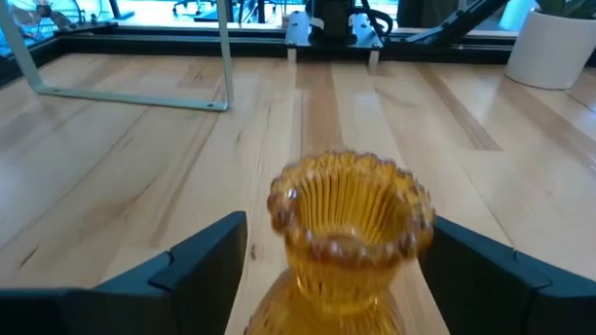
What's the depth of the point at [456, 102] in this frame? 34.0 centimetres
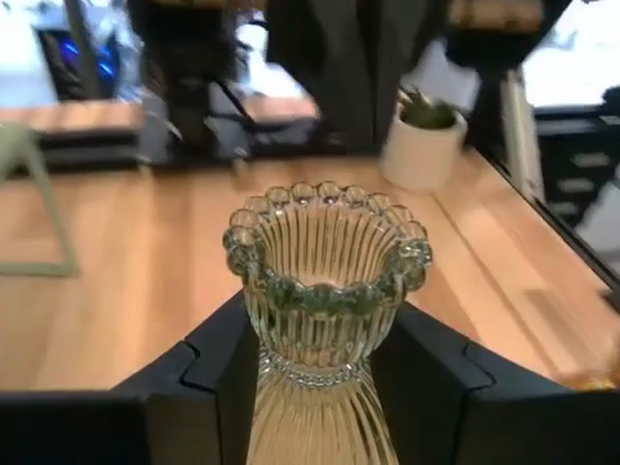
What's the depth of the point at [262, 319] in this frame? 7.6 centimetres
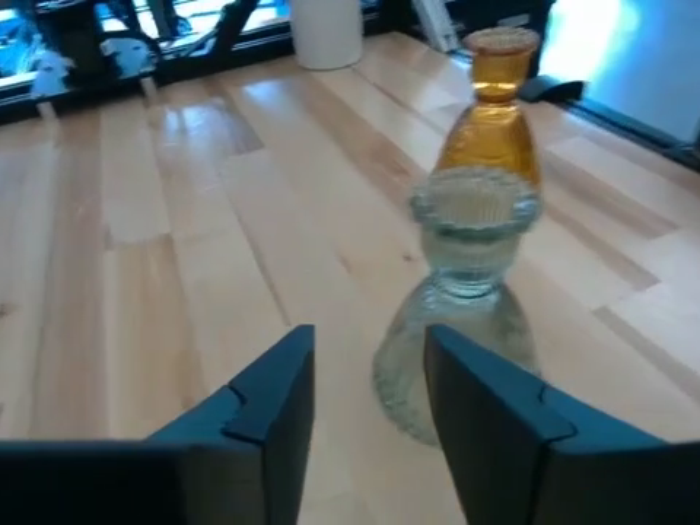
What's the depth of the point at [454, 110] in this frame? 42.1 centimetres
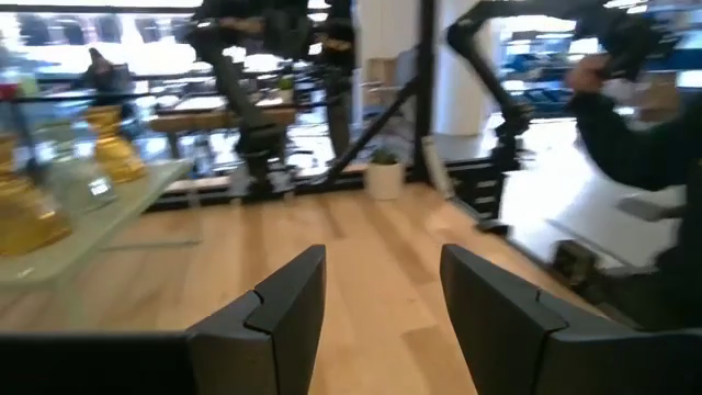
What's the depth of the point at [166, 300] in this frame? 45.5 centimetres
